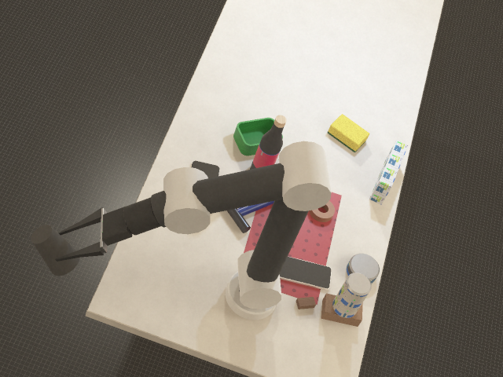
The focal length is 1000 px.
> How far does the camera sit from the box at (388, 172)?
2.82 meters
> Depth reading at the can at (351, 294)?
2.47 meters
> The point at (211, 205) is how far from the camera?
2.19 meters
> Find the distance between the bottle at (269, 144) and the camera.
2.69 meters
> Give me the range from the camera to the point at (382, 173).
2.82 meters
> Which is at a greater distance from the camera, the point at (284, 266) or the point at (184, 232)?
the point at (284, 266)
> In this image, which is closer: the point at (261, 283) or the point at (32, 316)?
the point at (261, 283)
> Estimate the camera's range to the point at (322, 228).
2.75 meters
